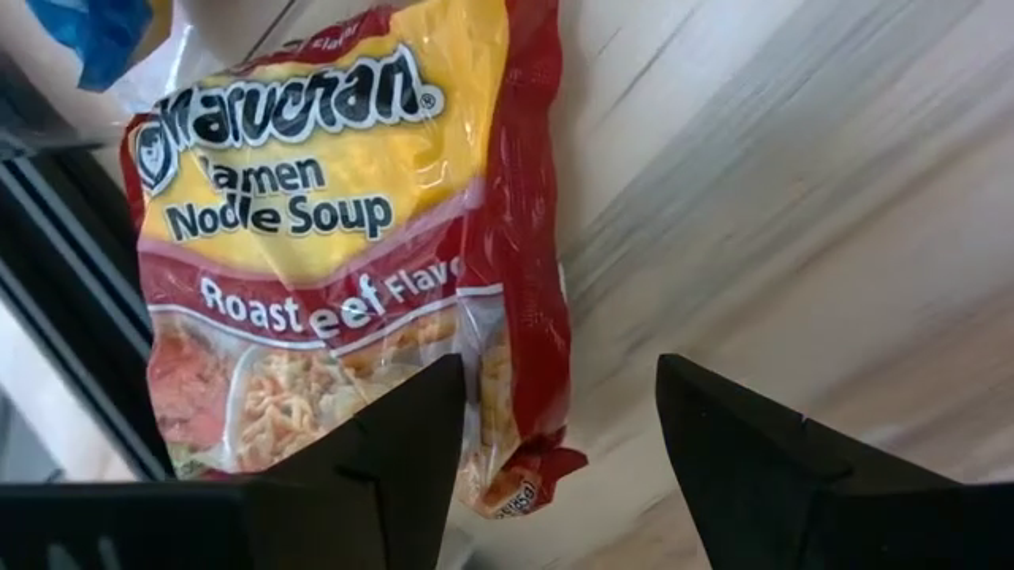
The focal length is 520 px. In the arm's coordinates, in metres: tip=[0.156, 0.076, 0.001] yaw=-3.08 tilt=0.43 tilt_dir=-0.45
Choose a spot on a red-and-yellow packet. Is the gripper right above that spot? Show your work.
Red-and-yellow packet: at (343, 238)
Where the gripper would land: (559, 378)
Offset right in the image ≈ -0.043 m
Offset up in the image ≈ 0.030 m
Image right, in the arm's axes = (cos(yaw), sin(yaw)) = (cos(-3.08), sin(-3.08)) = (-0.998, -0.062)
Image up, in the arm's axes = (-sin(yaw), cos(yaw)) = (0.062, -0.998)
Move = offset right × image right + offset up × image up = -0.043 × (-0.998, -0.062) + 0.030 × (0.062, -0.998) = (0.045, -0.027) m
Goal = tip + move = (0.156, 0.076) + (0.045, -0.027) = (0.201, 0.049) m
Distance to move = √(0.045² + (-0.027)²) = 0.052 m
Lined up (within 0.02 m)? 0.052 ≥ 0.02, so no
